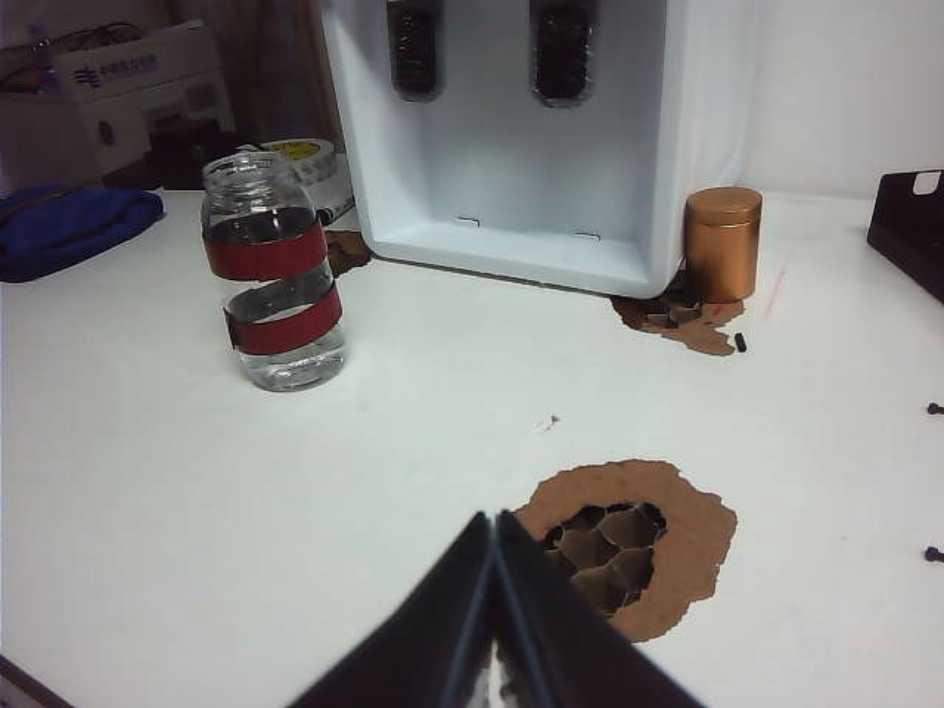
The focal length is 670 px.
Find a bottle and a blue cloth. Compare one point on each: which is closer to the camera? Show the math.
Bottle: at (263, 236), depth ≈ 34.9 cm
Blue cloth: at (61, 232), depth ≈ 61.9 cm
Compare the depths: 34.9 < 61.9
Answer: bottle
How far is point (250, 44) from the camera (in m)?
2.30
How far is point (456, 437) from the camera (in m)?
0.36
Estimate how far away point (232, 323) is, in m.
0.38
